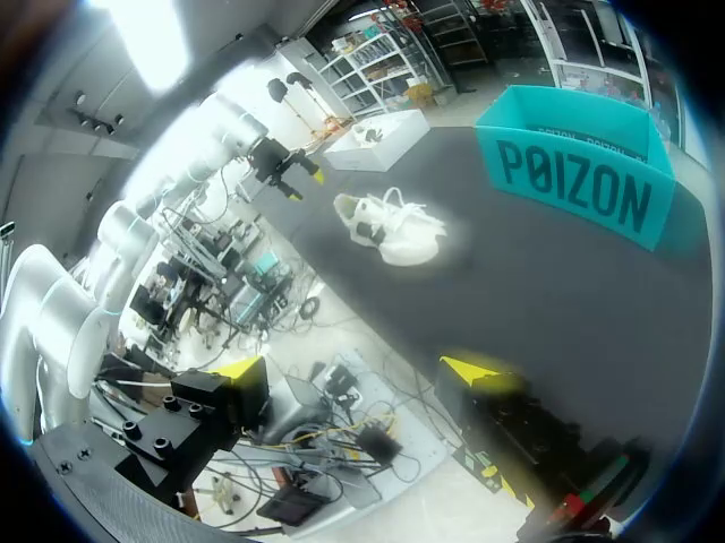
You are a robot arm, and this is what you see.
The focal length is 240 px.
What is the distance between the camera and the surface at <289, 106> (meters)? Just the number.
3.95
Estimate the depth separation of the surface at <156, 286> relative to the surface at <523, 343>. Measure in meters. Just the number.
3.52
How far away does the surface at <265, 195> sit from the point where this was shot (meters)? Just the number.
1.58
From the camera, how far is the surface at <301, 329> (meters)? Just the number.
1.73
The surface at <195, 365> is further than the surface at <232, 289> by how much (meters)? Just the number.
0.51
